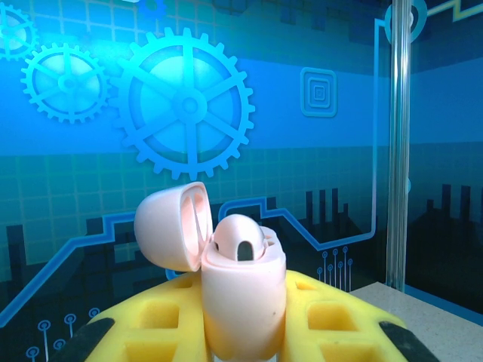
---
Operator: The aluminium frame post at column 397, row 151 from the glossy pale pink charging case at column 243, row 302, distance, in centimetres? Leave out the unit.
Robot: 89.5
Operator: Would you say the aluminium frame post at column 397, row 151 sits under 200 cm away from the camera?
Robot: yes
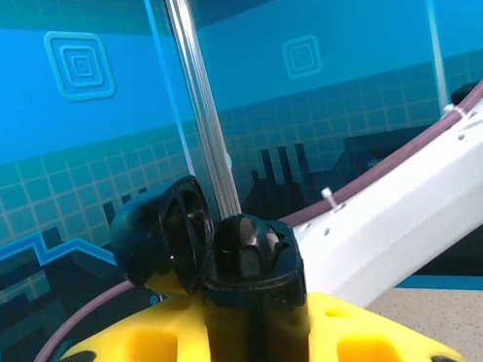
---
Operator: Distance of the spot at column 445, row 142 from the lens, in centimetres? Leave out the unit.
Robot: 21.1
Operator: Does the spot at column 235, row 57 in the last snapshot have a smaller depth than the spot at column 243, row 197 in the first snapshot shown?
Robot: no
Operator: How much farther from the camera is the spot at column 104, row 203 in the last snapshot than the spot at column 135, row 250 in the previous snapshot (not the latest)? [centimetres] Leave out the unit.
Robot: 13.0
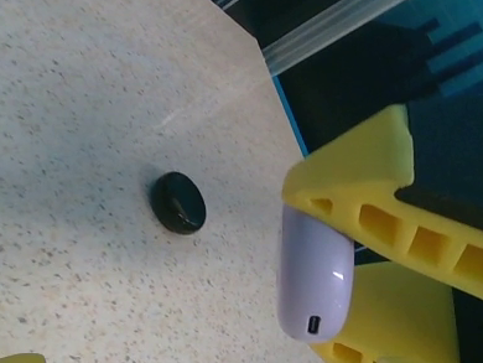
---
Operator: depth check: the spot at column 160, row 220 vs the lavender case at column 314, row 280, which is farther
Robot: spot at column 160, row 220
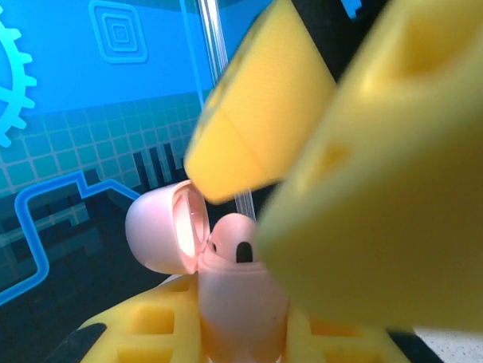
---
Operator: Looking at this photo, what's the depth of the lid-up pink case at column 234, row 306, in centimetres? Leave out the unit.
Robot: 6.0
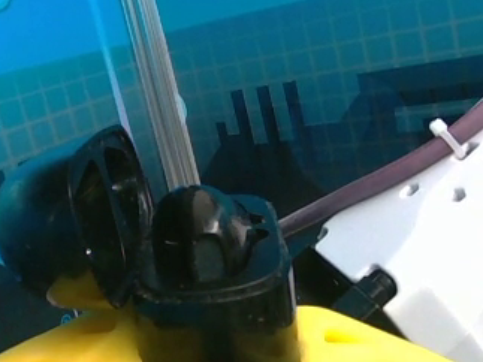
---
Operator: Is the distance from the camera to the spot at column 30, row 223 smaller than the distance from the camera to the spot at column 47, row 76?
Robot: yes
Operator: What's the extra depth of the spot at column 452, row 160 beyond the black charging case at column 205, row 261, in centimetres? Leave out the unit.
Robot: 12.5
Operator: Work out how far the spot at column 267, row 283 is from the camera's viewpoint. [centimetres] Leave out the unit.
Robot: 7.2
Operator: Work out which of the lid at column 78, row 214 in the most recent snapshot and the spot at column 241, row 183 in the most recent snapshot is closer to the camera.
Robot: lid at column 78, row 214 in the most recent snapshot
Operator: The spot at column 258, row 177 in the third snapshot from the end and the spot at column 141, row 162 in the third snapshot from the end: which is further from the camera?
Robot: spot at column 258, row 177 in the third snapshot from the end
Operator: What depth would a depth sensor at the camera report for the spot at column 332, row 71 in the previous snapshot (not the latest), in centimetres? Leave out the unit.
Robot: 9.9
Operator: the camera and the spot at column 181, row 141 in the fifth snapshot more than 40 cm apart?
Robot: yes
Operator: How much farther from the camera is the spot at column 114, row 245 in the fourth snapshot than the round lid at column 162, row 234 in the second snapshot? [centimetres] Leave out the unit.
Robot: 53.0
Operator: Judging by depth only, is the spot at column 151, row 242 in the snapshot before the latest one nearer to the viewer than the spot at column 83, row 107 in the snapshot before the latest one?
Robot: yes
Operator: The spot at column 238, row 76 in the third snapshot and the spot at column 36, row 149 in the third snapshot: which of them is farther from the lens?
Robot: spot at column 238, row 76 in the third snapshot
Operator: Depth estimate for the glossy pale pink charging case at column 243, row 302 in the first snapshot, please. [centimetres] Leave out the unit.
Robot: 6.0
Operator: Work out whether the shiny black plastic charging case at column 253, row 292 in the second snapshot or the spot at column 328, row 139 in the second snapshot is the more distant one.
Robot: spot at column 328, row 139 in the second snapshot
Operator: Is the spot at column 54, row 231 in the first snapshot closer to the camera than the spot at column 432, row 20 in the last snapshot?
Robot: yes
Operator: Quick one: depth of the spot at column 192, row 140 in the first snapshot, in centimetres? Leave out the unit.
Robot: 57.7
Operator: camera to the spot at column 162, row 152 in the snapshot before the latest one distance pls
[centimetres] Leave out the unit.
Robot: 70.7
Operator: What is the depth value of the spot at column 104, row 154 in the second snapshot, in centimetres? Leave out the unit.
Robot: 67.9
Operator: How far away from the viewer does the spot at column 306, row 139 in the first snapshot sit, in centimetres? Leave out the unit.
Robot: 70.8
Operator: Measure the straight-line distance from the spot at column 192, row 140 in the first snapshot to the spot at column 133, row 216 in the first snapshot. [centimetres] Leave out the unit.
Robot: 18.0
